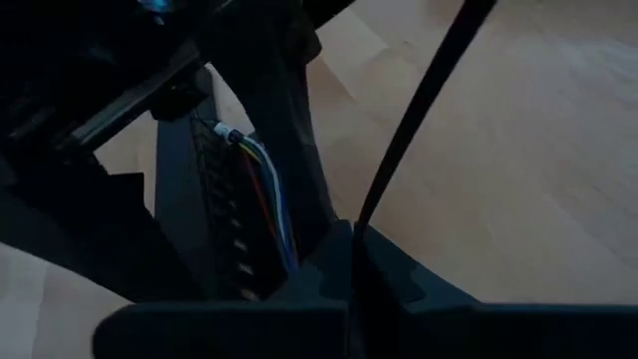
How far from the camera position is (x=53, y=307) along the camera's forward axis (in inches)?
8.70

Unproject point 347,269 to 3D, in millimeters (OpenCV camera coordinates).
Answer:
(6, 20, 72)

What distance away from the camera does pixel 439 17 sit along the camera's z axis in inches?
9.01

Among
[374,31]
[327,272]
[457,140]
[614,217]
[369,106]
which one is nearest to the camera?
[327,272]

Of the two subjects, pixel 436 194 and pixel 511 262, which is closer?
pixel 511 262

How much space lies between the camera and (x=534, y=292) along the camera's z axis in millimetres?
132

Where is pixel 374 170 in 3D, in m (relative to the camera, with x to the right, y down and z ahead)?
(0.030, -0.006, 0.186)

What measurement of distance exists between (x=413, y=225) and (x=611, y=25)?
15.9 cm

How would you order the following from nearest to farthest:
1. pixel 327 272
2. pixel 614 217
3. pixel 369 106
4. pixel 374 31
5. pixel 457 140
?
pixel 327 272, pixel 614 217, pixel 457 140, pixel 369 106, pixel 374 31

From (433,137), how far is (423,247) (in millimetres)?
65

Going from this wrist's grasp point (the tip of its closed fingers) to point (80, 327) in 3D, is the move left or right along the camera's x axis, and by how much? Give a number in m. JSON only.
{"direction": "left", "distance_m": 0.165}

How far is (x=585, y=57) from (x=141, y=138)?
0.326 metres

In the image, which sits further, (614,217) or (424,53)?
(424,53)

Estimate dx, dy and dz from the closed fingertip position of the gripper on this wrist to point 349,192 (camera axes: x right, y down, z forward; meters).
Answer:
(0.005, -0.012, 0.075)

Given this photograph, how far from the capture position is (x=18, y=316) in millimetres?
229

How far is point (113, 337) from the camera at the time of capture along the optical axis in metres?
0.036

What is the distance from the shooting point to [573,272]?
13.0 centimetres

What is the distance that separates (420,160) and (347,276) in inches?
4.89

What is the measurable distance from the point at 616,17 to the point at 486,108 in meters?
0.088

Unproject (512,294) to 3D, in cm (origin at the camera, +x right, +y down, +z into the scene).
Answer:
(7.9, 4.7, 13.4)

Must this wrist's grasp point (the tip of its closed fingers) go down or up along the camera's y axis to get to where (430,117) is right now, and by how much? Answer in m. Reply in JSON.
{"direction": "up", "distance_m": 0.056}

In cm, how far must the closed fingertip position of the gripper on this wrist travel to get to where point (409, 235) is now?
6.2

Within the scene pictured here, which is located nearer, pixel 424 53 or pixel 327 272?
pixel 327 272

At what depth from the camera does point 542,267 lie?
5.30 inches

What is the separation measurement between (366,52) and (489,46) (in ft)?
0.267

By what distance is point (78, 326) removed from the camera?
0.206m

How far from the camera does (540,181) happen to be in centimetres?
15.2
